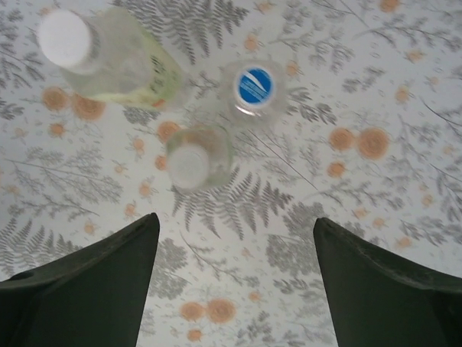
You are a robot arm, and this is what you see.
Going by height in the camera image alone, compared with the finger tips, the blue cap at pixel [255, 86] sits higher.
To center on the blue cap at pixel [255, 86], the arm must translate right.
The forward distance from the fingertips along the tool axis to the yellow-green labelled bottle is 3.8 in.
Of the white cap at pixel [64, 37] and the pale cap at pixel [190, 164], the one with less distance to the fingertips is the pale cap.
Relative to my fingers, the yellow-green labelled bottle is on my left.
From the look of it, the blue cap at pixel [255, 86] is 8.3 in from the camera.
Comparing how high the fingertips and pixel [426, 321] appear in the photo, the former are higher.
